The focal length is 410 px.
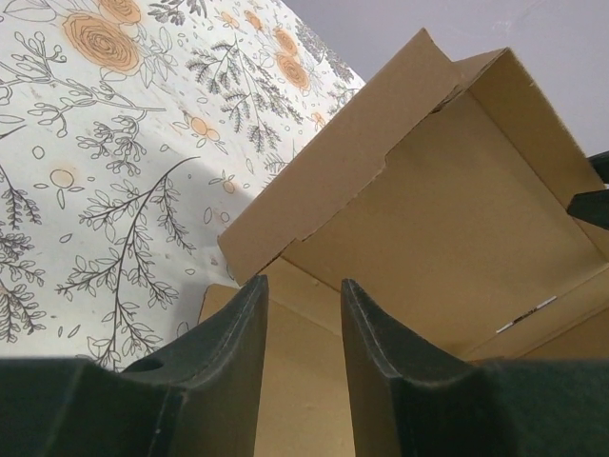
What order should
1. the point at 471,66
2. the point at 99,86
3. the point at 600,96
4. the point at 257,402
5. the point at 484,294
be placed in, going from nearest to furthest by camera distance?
the point at 257,402, the point at 471,66, the point at 99,86, the point at 484,294, the point at 600,96

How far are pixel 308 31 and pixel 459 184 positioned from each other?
1.039 feet

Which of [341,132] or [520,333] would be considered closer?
[341,132]

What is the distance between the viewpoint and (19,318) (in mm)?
139

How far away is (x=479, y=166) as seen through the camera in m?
0.198

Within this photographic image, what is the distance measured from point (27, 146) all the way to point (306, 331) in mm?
158

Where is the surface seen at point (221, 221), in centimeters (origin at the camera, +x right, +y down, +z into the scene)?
(-4.5, -0.4, 22.4)

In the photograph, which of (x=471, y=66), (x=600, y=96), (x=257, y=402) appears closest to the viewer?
(x=257, y=402)

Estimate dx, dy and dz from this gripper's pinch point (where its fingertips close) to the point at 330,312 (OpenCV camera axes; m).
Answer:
(0.015, 0.030, 0.097)

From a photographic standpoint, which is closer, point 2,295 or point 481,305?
point 2,295

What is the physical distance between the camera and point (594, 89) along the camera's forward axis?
0.567m

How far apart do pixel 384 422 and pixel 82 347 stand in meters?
0.125

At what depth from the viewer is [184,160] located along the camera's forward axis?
0.744 feet

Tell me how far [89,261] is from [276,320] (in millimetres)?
94

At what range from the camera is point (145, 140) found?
0.702ft

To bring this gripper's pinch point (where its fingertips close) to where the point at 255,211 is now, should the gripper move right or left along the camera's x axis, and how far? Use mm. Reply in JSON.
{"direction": "left", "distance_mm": 23}

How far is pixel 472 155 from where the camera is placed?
19.4cm

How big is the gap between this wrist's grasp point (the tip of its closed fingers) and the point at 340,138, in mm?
62

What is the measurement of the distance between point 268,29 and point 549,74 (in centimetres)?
41.0

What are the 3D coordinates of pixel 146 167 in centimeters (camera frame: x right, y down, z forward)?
(-7.9, -3.1, 20.6)

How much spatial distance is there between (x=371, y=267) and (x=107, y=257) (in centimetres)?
14.0

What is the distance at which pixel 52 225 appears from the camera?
0.161 meters

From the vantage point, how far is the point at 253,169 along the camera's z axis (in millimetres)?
266

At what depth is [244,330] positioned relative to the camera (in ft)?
0.310

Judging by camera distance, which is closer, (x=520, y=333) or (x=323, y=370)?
(x=323, y=370)

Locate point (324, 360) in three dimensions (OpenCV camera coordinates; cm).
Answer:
(1.1, 7.3, 22.7)

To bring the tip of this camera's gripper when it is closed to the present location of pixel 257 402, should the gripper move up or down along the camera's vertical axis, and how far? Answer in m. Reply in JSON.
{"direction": "down", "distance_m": 0.031}
